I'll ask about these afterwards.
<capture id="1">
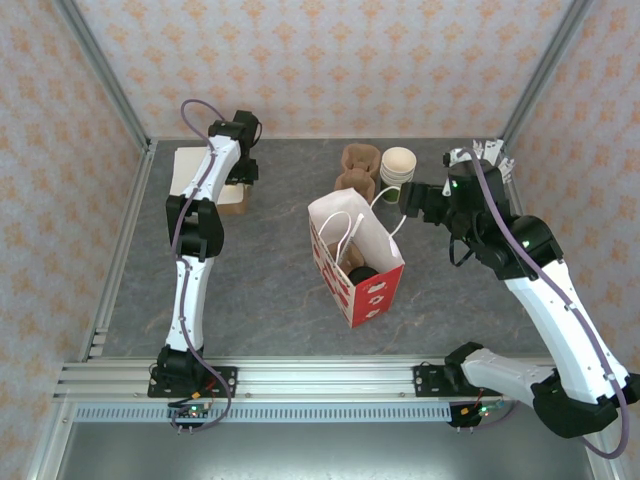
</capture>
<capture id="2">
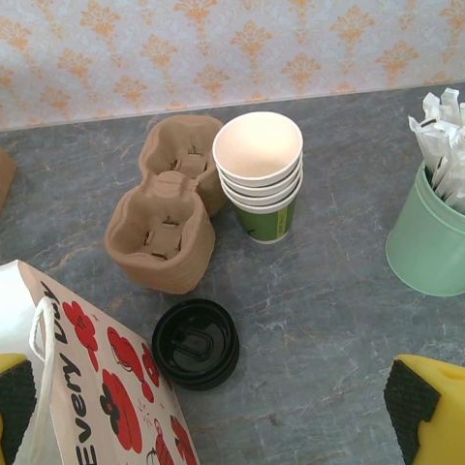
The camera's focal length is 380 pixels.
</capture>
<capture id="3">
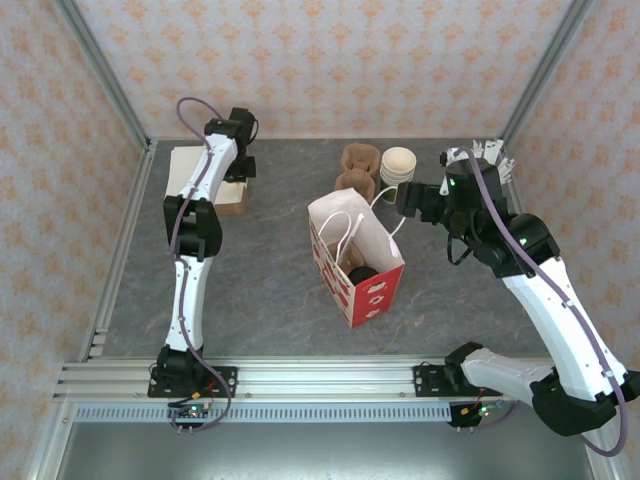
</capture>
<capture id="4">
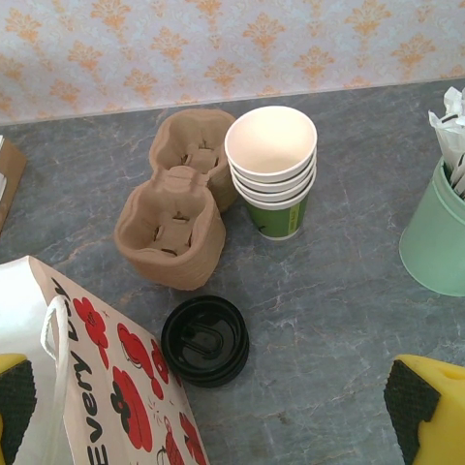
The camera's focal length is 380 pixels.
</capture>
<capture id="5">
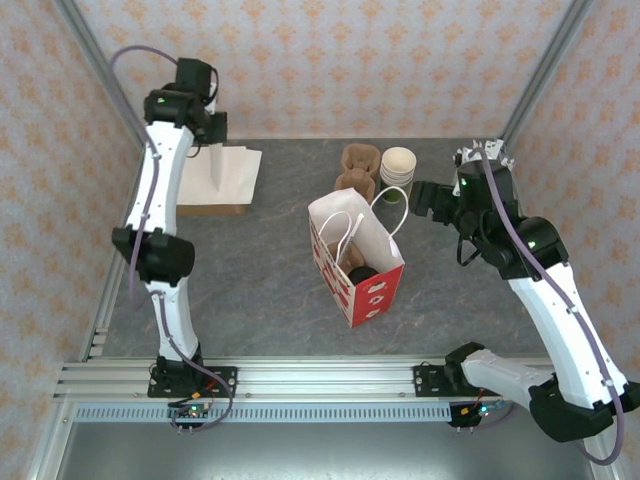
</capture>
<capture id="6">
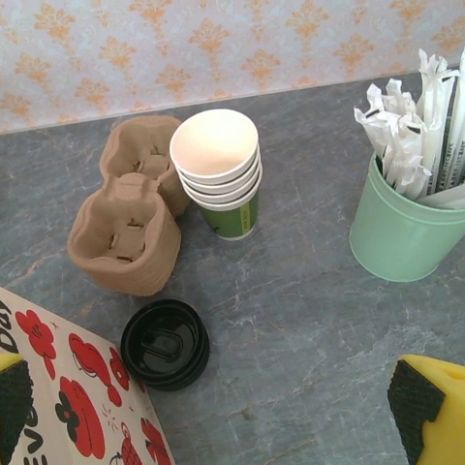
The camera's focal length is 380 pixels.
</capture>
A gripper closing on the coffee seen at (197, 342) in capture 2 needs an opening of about 0.090 m.
